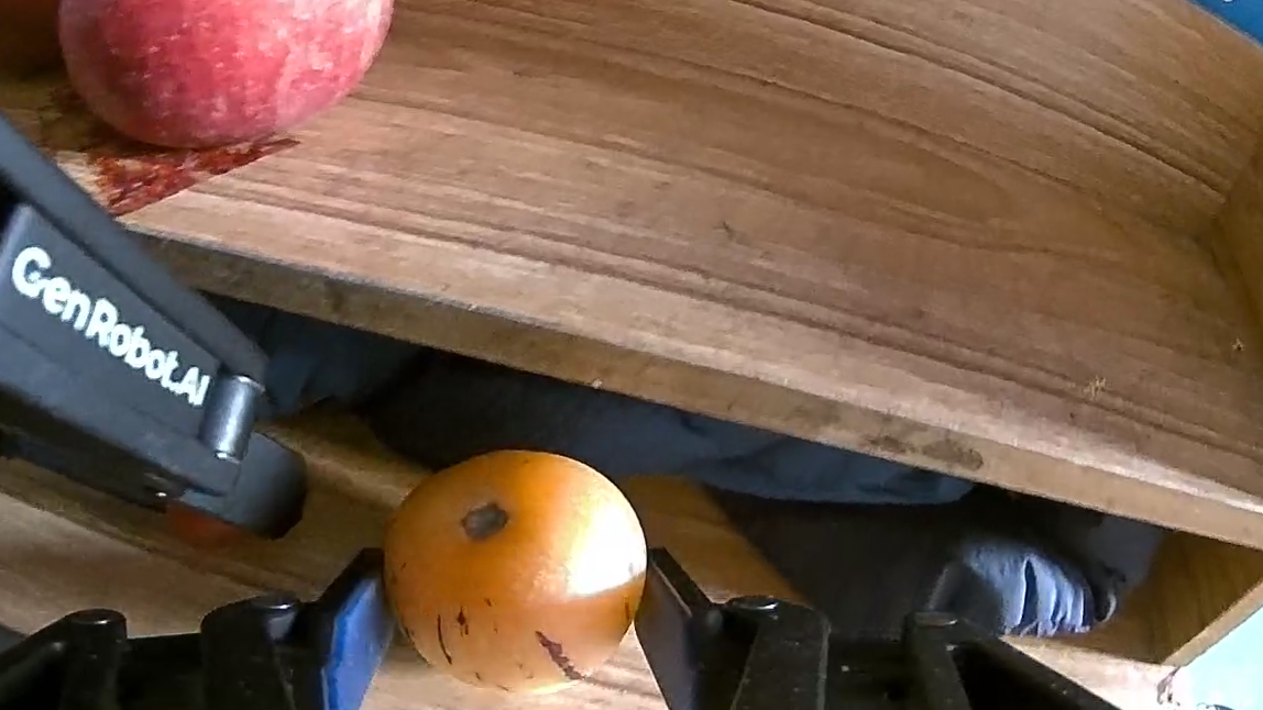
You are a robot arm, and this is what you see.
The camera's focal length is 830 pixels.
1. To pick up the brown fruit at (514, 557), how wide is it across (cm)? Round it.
4 cm wide.
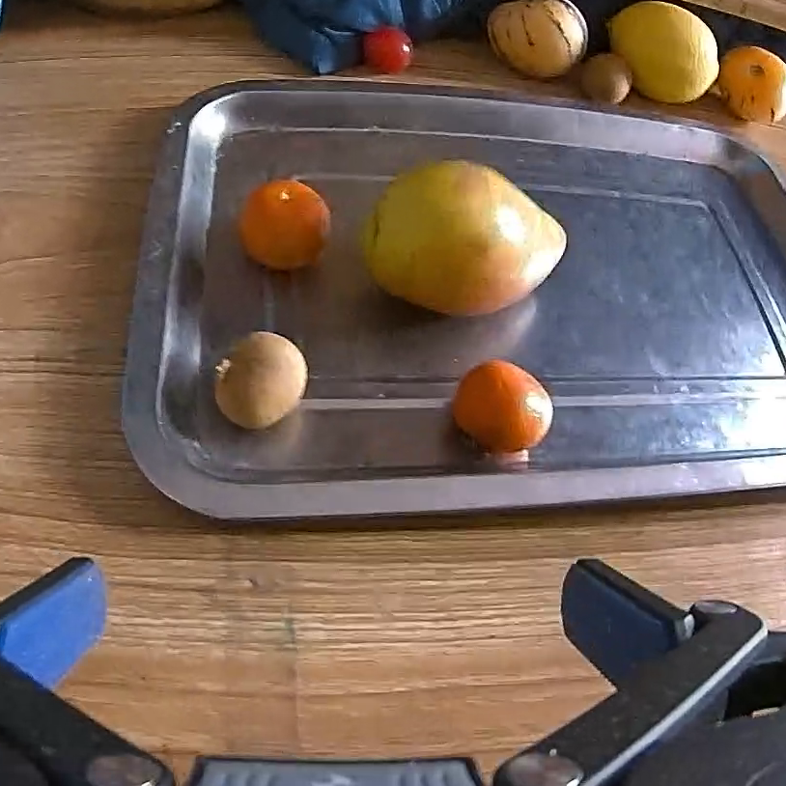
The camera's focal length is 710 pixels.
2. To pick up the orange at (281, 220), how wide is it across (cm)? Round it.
3 cm wide.
